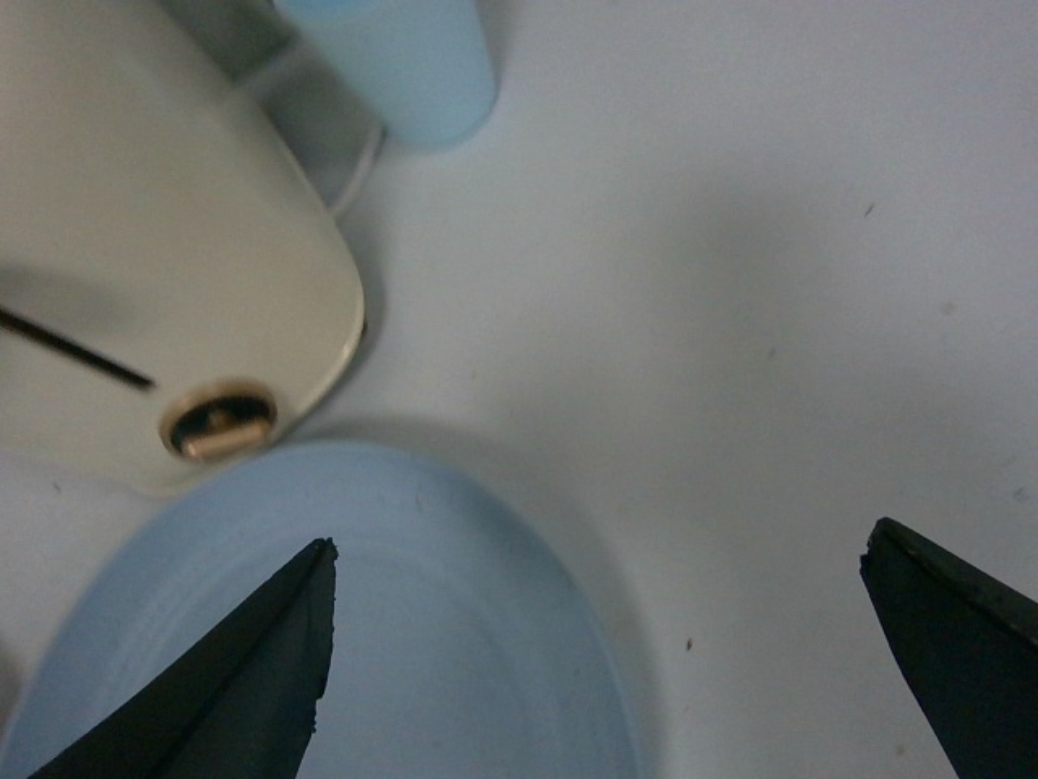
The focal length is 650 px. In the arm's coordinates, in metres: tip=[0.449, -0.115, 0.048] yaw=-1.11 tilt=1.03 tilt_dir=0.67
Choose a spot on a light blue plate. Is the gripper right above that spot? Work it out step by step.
Light blue plate: pixel (474, 666)
Where the gripper would land: (669, 637)
Error right in the image ≈ -0.063 m
Error up in the image ≈ -0.008 m
Image right, in the arm's axes = (cos(yaw), sin(yaw)) = (cos(-1.11), sin(-1.11)) = (0.445, -0.896)
Image up, in the arm's axes = (-sin(yaw), cos(yaw)) = (0.896, 0.445)
Move = error right × image right + error up × image up = -0.063 × (0.445, -0.896) + (-0.008) × (0.896, 0.445) = (-0.035, 0.053) m
Goal = tip + move = (0.449, -0.115) + (-0.035, 0.053) = (0.414, -0.062) m
Distance to move = √((-0.035)² + 0.053²) = 0.064 m
Lined up (within 0.02 m)? 0.064 ≥ 0.02, so no
